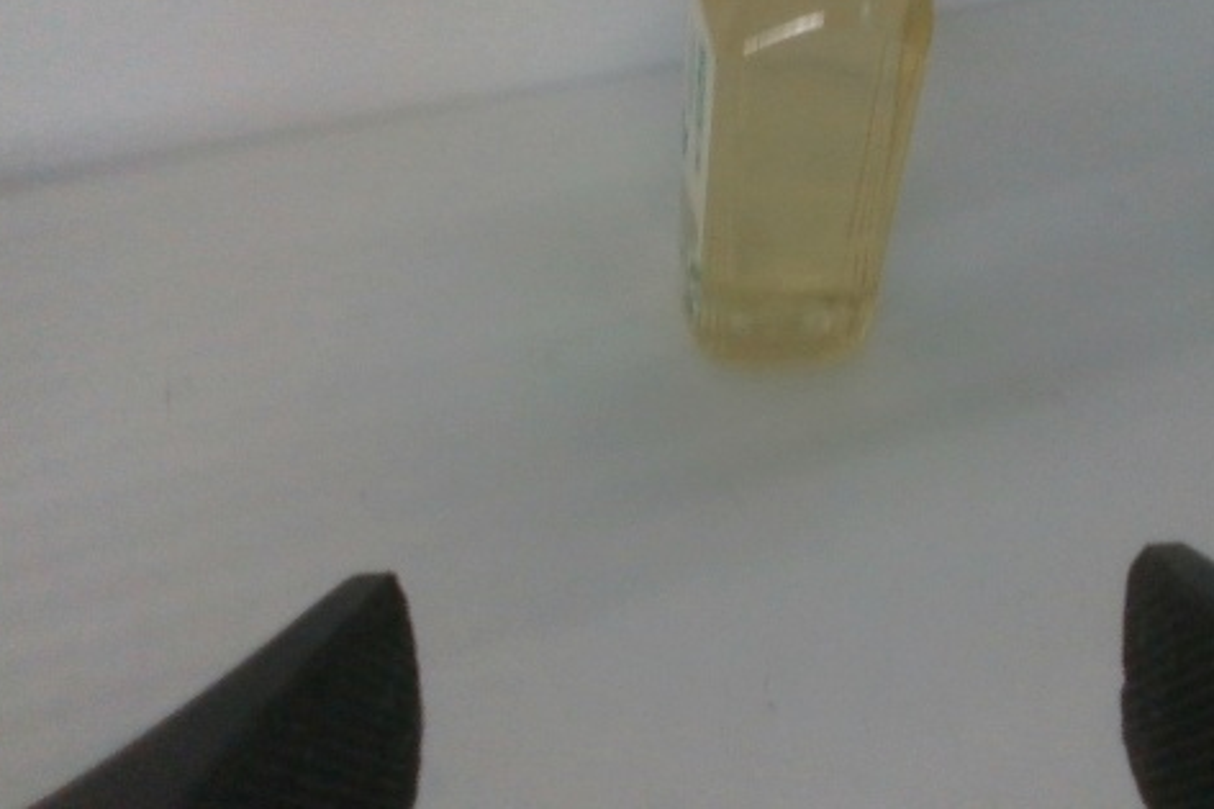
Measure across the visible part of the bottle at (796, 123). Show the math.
Physical size: about 6.3 cm
Opposite edges: (687, 119), (910, 128)
Apparent size = sqrt((910 - 687)^2 + (128 - 119)^2) = 223 px
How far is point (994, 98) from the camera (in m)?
0.524
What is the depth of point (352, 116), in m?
0.451
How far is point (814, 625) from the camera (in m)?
0.327
